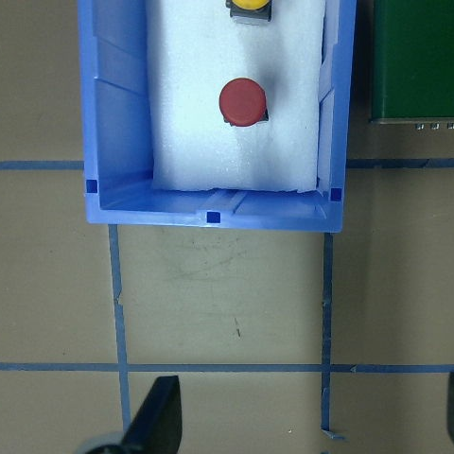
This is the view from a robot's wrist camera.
how much further forward from the fingertips to the white foam at (200, 49)
28.0 cm
the depth at the red cap at (241, 96)?
35.1 cm
Should you shift left or right to be lined up with the white foam at (200, 49)?
Left
Side of the red cap at (241, 96) with respect to the end effector: left or right?
Left
